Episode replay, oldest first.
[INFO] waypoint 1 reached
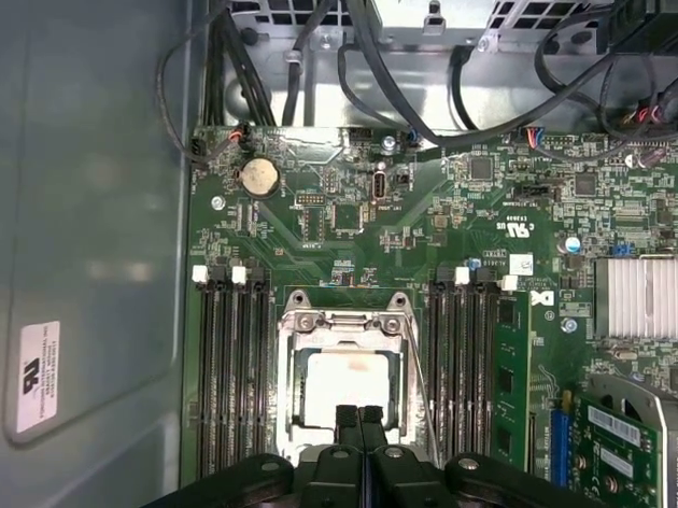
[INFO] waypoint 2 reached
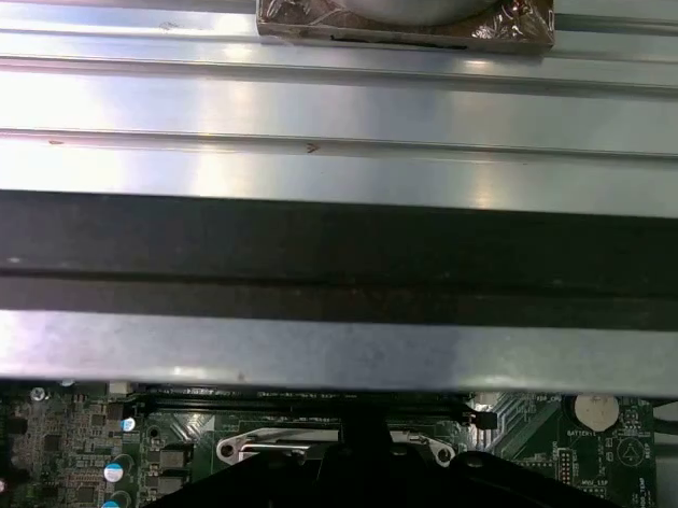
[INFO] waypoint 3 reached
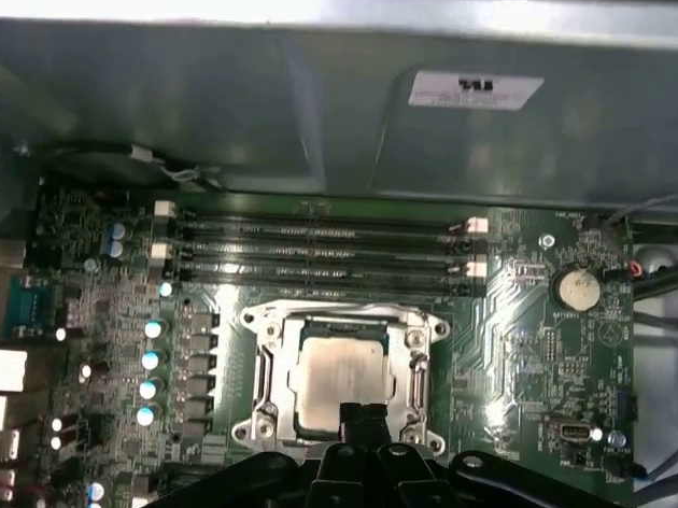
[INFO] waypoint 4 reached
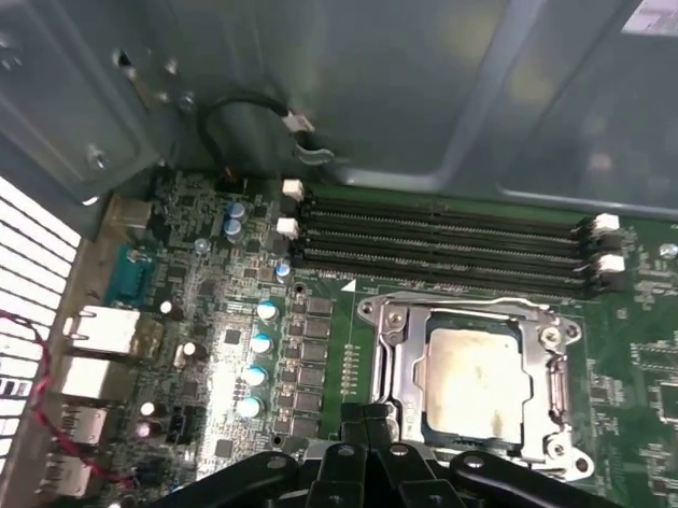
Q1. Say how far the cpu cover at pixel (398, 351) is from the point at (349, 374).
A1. Roughly 2.4 cm.

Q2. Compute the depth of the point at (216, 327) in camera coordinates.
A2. Roughly 19.2 cm.

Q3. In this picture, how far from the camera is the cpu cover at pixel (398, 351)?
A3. Roughly 18.4 cm.

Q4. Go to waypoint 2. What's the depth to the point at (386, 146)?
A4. Roughly 23.2 cm.

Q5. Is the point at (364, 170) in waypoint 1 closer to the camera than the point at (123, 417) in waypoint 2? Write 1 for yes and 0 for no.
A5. 0

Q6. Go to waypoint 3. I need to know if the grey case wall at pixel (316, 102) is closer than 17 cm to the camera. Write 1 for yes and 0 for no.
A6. 1

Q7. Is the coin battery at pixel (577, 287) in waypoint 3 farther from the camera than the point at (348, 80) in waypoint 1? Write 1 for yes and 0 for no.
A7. 0

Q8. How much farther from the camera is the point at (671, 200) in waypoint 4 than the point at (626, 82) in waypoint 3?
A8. 10.4 cm.

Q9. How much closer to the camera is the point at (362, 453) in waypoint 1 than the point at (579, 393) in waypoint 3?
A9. 9.0 cm.

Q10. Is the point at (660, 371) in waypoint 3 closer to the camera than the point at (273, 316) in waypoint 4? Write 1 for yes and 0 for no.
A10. 0

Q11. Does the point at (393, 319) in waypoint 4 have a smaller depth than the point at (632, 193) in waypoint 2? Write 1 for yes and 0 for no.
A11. 1

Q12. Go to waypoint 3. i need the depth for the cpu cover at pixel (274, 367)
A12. Roughly 20.3 cm.

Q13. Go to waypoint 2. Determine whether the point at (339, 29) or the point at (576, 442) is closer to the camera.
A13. The point at (576, 442).

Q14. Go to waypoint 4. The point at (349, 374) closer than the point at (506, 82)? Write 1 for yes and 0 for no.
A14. 0

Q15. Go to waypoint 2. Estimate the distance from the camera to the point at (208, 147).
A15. Roughly 22.8 cm.

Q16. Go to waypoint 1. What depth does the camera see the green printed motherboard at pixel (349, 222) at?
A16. Roughly 23.7 cm.

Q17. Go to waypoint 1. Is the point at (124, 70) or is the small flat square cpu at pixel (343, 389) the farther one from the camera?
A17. The small flat square cpu at pixel (343, 389).

